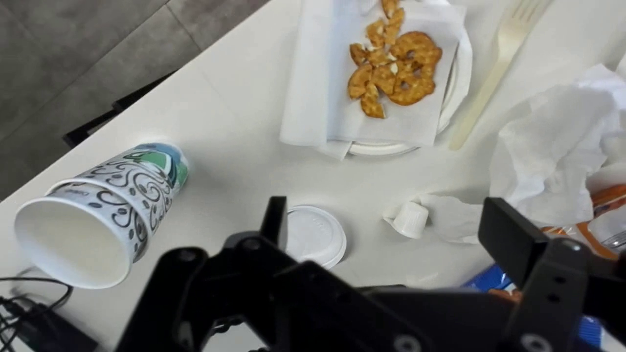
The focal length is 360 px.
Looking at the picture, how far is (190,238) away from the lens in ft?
1.44

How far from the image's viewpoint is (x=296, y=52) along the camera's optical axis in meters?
0.29

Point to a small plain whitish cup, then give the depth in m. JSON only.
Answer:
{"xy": [411, 218], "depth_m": 0.376}

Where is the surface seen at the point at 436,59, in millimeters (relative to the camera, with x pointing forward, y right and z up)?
(299, 101, 98)

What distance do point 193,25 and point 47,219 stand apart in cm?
104.7

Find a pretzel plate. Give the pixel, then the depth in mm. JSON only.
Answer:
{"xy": [455, 97], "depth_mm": 318}

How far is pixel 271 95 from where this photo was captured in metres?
0.34

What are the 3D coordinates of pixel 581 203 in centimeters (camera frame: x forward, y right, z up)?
(30.6, 22.6, -2.3)

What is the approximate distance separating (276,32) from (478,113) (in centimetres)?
19.8

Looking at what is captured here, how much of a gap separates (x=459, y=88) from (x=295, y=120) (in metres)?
0.15

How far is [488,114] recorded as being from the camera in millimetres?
335

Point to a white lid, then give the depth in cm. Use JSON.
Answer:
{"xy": [315, 235], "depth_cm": 41.5}

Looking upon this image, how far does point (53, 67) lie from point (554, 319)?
1.60 metres

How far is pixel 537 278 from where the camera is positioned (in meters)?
0.09

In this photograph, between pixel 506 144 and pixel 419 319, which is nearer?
pixel 419 319

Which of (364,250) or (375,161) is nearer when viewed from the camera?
(375,161)

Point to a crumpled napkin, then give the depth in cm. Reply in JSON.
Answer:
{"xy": [552, 142], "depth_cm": 30.5}

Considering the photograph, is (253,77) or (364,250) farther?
(364,250)

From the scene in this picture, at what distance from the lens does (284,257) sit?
0.345ft

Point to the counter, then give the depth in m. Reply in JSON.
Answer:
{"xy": [235, 127], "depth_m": 0.362}

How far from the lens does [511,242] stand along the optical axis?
135mm

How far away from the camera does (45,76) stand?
1.29m

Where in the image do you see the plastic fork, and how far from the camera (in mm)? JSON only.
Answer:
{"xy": [497, 68], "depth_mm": 311}
